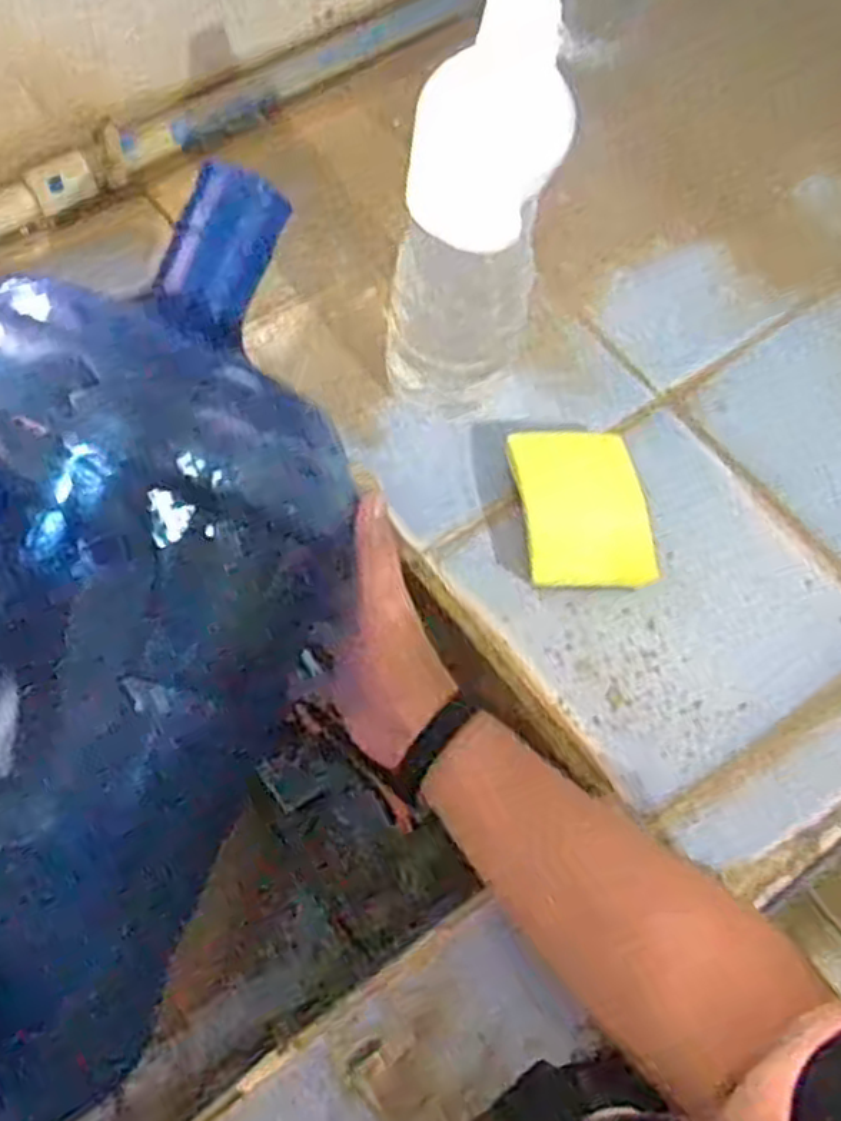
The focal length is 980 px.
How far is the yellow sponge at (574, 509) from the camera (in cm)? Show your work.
Endpoints: (583, 431), (583, 589)
True size ≈ 9.3 cm
Size in the image = 589 − 431 = 158 px
Depth = focal length × true size ÷ size in the image = 980 × 9.3 ÷ 158 = 57.7 cm
